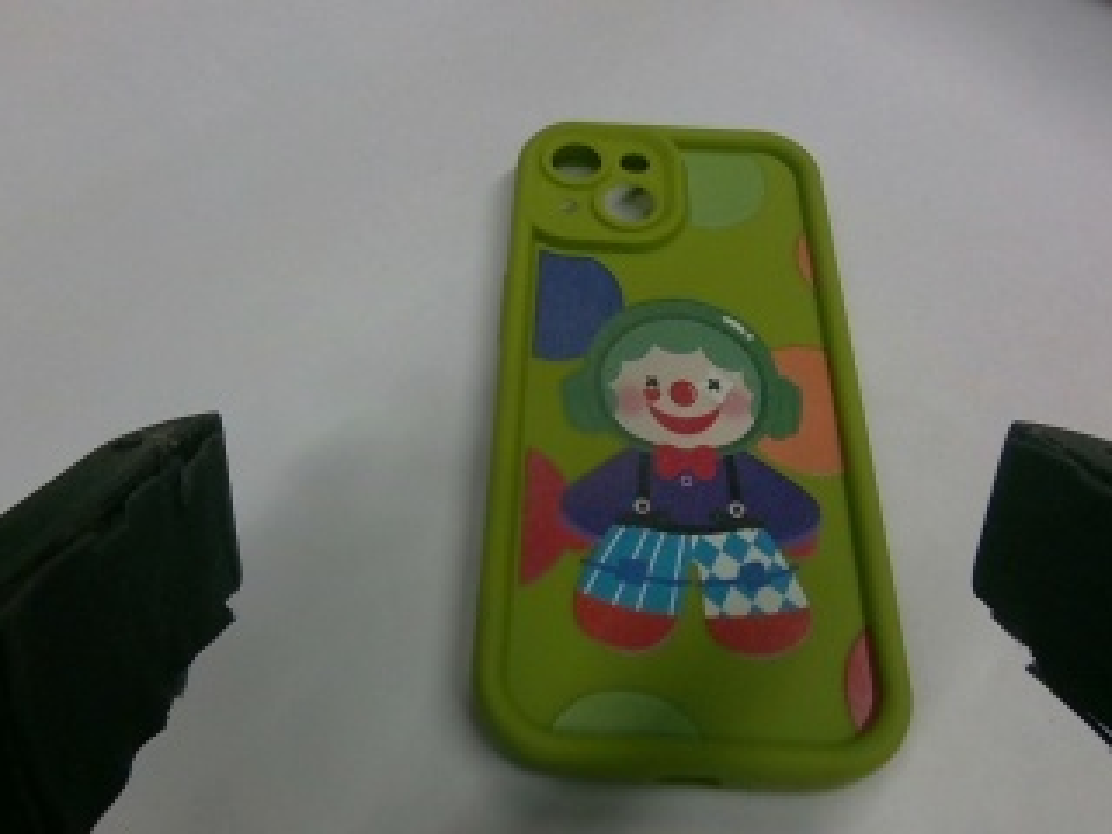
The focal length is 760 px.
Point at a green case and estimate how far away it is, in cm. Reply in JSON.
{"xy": [689, 644], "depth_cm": 13.3}
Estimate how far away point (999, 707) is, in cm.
13.8
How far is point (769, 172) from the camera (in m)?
0.188
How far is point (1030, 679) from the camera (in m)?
0.141
